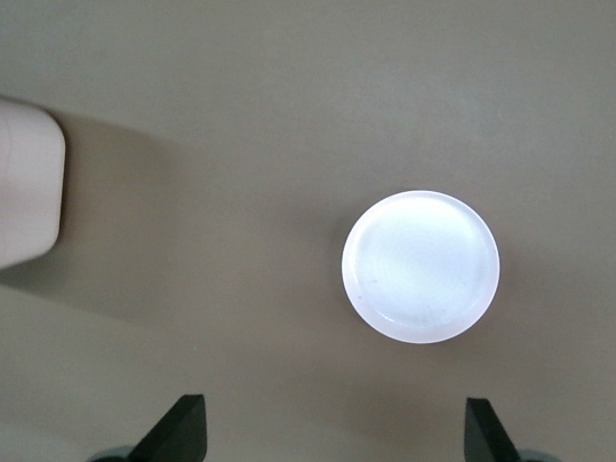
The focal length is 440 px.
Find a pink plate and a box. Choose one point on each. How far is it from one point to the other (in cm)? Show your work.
Pink plate: at (421, 267), depth ≈ 53.6 cm
Box: at (29, 183), depth ≈ 50.7 cm
Offset across the image ≈ 46.7 cm
Depth offset = 53.6 − 50.7 = 2.9 cm
Straight-line distance = √(offset across the image² + depth offset²) = √(46.7² + 2.9²) = 46.8 cm
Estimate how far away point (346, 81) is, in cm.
51.3
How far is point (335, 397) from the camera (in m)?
0.586
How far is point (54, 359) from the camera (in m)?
0.635
